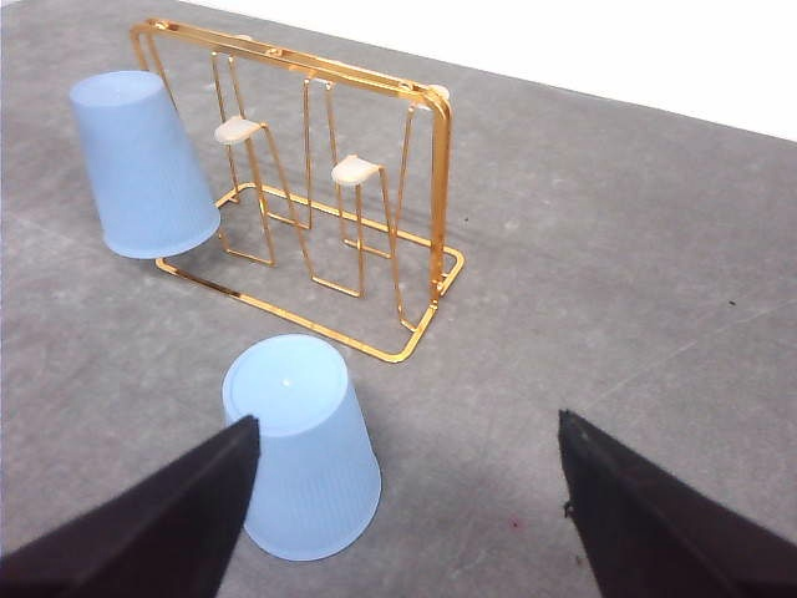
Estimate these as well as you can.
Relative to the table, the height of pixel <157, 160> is 114 millimetres.
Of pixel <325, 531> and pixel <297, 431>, pixel <325, 531> is lower.
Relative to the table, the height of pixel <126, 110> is 147 millimetres.
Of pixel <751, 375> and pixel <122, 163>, pixel <122, 163> is higher.
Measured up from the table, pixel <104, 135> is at 133 millimetres.
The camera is 323 millimetres above the table.
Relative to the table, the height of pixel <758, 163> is 0 millimetres.
